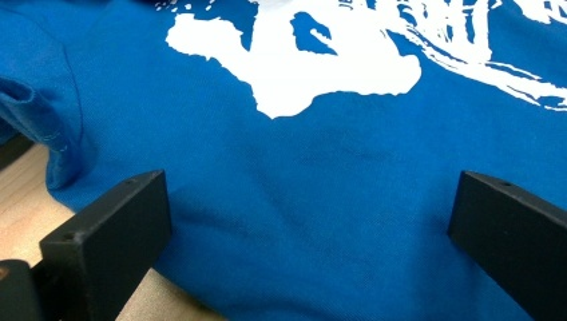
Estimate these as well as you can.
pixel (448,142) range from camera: 11.0 cm
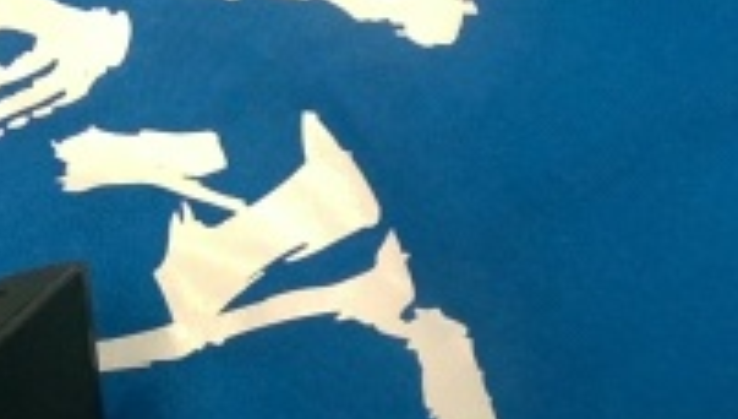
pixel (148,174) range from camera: 10.3 cm
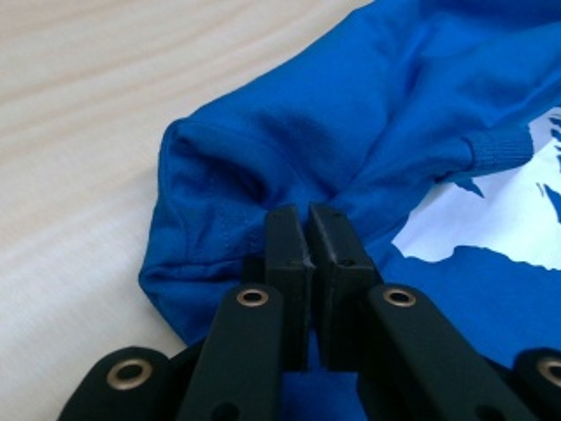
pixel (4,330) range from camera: 9.3 cm
